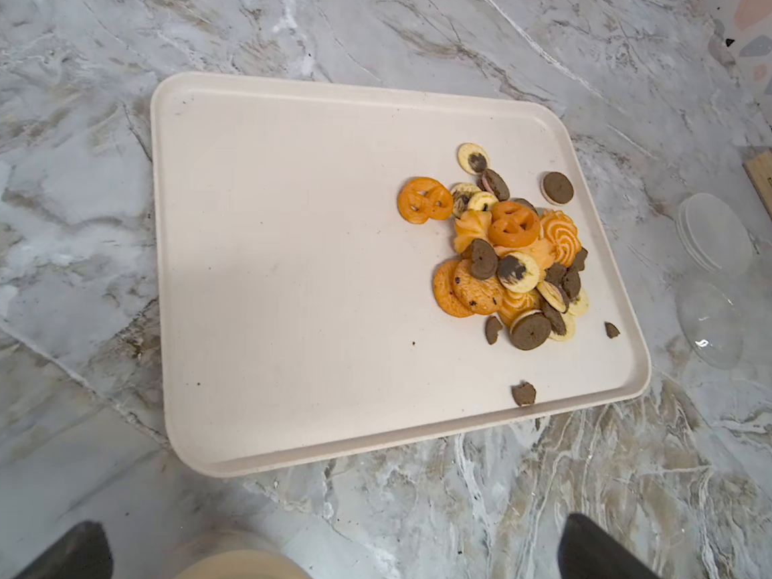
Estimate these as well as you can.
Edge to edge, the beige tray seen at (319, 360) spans 0.27 m.
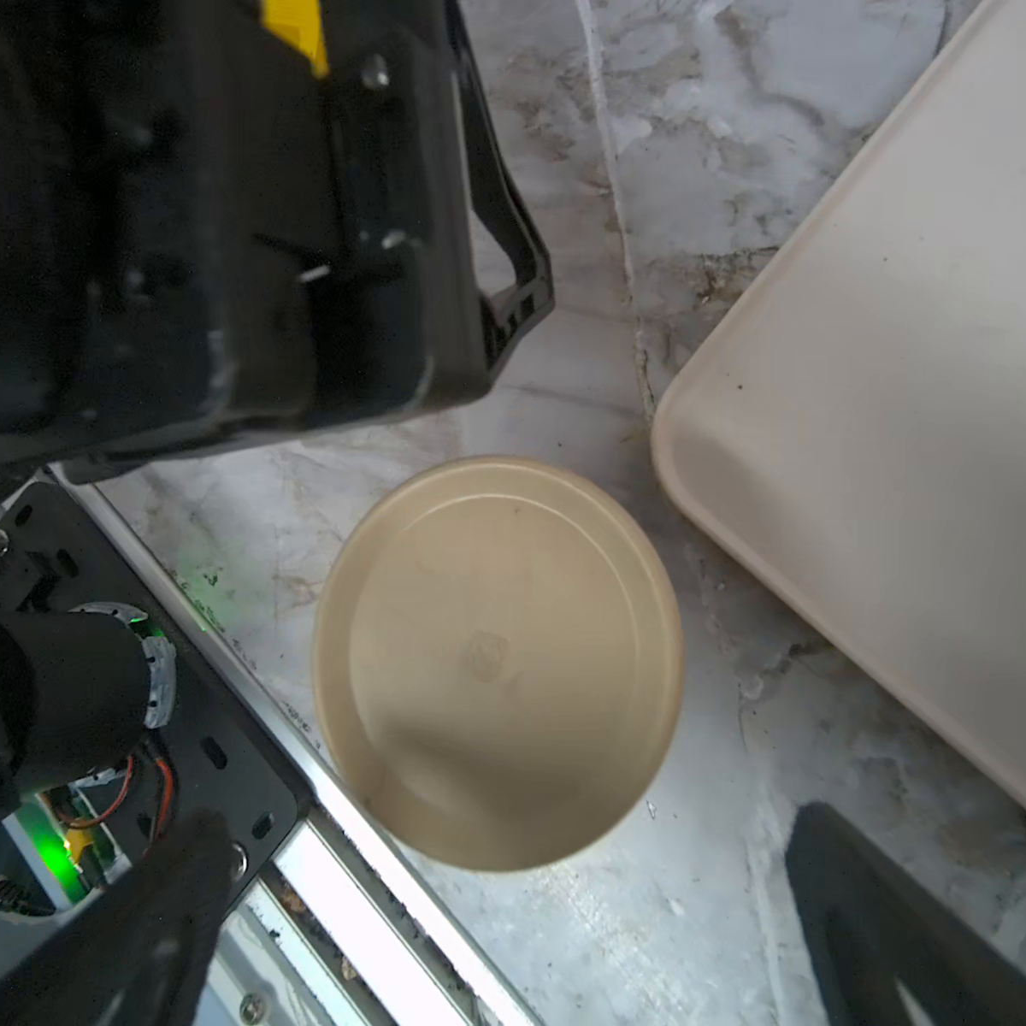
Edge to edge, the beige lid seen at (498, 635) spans 0.08 m.
